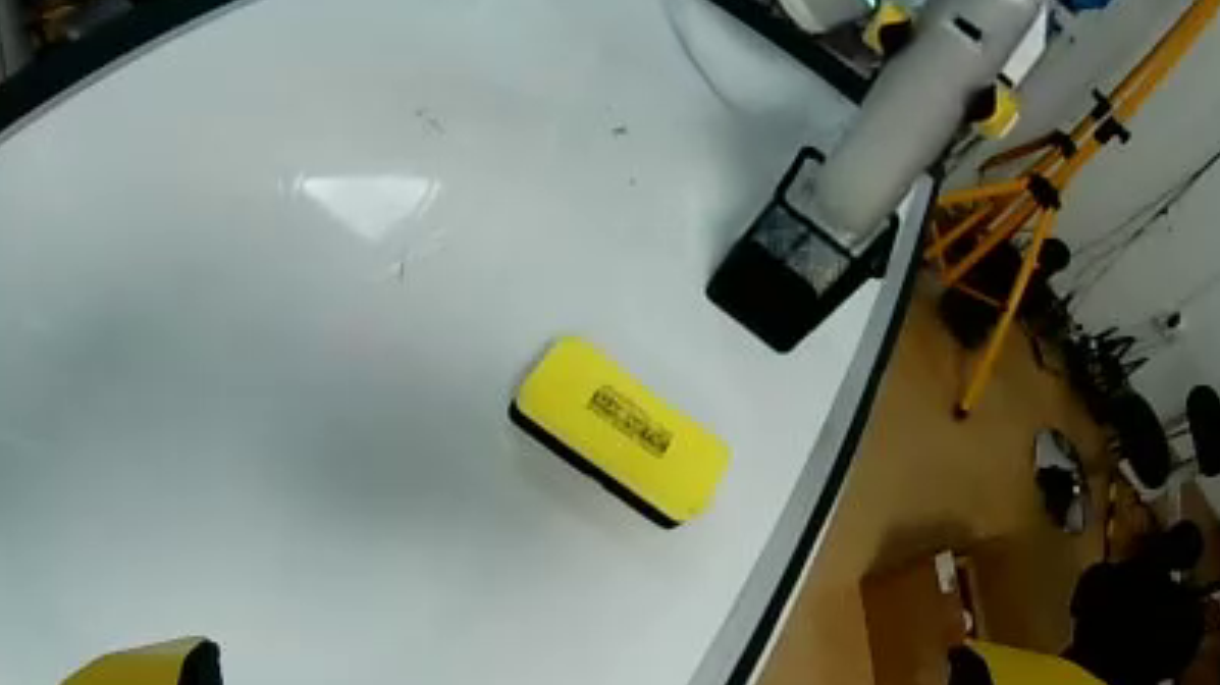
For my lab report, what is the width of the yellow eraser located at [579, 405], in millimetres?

53 millimetres

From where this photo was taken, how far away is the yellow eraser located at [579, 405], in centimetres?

31.8 centimetres

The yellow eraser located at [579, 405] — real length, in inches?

4.4 inches

